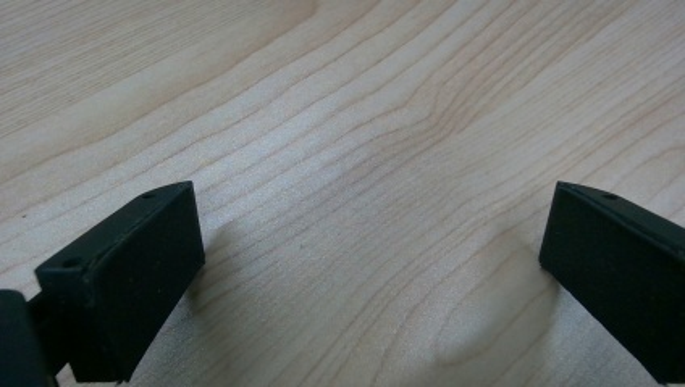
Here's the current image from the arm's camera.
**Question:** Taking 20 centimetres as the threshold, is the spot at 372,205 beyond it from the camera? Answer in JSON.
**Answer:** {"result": false}

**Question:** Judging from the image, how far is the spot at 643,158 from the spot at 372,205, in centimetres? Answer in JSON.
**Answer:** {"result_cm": 8.7}

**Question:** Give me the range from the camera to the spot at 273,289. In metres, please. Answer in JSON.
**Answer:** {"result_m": 0.091}

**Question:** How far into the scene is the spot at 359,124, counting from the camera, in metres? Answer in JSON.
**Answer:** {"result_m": 0.112}

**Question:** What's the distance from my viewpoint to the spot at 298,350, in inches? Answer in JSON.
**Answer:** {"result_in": 3.4}

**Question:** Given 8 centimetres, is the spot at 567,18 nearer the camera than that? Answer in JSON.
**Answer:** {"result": false}

